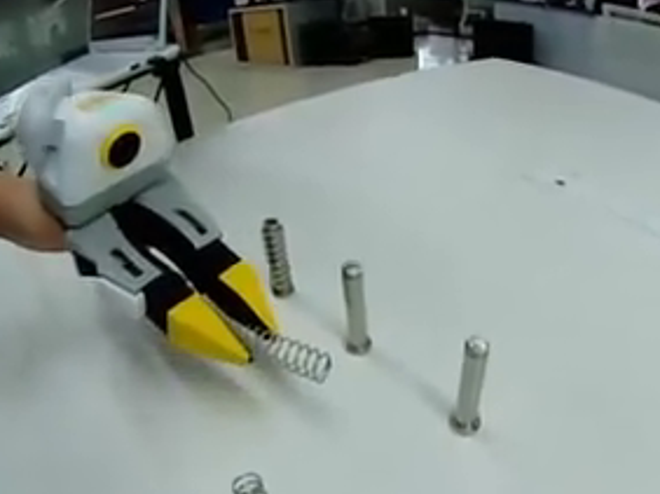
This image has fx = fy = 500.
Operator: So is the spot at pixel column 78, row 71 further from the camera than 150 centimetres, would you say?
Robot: nope
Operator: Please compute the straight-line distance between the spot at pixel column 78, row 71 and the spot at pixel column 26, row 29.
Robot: 550.0 centimetres
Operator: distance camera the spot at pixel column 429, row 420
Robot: 25.0 centimetres
